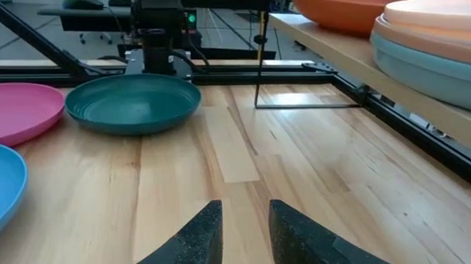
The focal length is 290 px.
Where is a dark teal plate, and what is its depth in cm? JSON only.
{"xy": [137, 104], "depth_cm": 46.7}
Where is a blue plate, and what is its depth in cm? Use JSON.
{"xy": [468, 85], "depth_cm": 13.5}
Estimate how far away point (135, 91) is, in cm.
48.8
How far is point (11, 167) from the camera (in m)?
0.283
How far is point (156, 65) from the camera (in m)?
0.528
